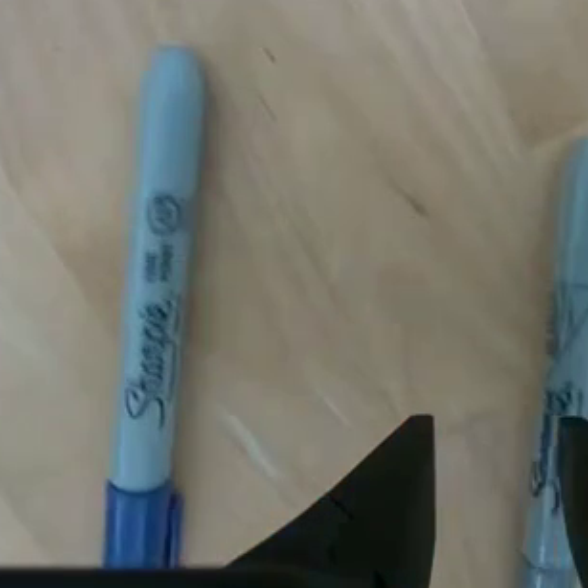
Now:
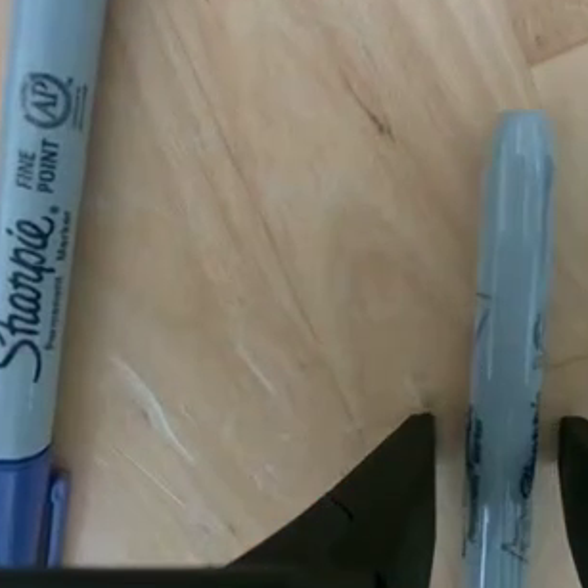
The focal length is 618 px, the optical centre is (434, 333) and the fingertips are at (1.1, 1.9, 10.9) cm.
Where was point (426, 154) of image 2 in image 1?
[453, 225]
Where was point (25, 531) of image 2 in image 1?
[152, 549]
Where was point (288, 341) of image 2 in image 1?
[353, 378]
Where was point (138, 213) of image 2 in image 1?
[229, 292]
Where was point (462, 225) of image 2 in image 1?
[485, 276]
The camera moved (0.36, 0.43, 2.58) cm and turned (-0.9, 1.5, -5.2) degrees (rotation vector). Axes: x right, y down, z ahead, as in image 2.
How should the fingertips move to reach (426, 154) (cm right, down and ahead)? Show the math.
Same point in image 1: (453, 225)
Lens distortion: small
Corrected for the turn = (453, 225) rotated by (0.9, -1.5, 5.2) degrees = (447, 216)
Parallax in y = 216 − 154 = 62 px
Pixels from centre = 216 − 333 = -117 px
Depth = (focal length × move down − pixels from centre × move ahead) / parallax = (618 × 0.43 − (-117) × 2.58) / 62 = (265.74 − (-301.86)) / 62 = 567.6 / 62 = 9.2 cm
Right of the camera = (x − centre x) × depth / focal length = (426 − 434) × 9.2 / 618 = -0.1 cm
Down from the camera = (y − centre y) × depth / focal length = (154 − 333) × 9.2 / 618 = -2.7 cm
From the fingertips = (right, down, depth) − fingertips = (-0.1, -2.7, 9.2) − (1.1, 1.9, 10.9) = (-1.2, -4.6, -1.7) cm
Would closing now pinch that exact spot? no
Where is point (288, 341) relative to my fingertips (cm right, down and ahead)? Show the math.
Same point in image 1: (353, 378)
Lens distortion: small
Corrected for the turn = (353, 378) rotated by (0.9, -1.5, 5.2) degrees = (333, 360)
Parallax in x = 333 − 288 = 45 px
Pixels from centre = 333 − 434 = -101 px
Depth = (focal length × move right − pixels from centre × move ahead) / parallax = (618 × 0.36 − (-101) × 2.58) / 45 = (222.48 − (-260.58)) / 45 = 483.06 / 45 = 10.7 cm
Right of the camera = (x − centre x) × depth / focal length = (288 − 434) × 10.7 / 618 = -2.5 cm
Down from the camera = (y − centre y) × depth / focal length = (341 − 333) × 10.7 / 618 = 0.1 cm
From the fingertips = (right, down, depth) − fingertips = (-2.5, 0.1, 10.7) − (1.1, 1.9, 10.9) = (-3.6, -1.8, -0.2) cm
Would closing now pinch that exact spot? maybe
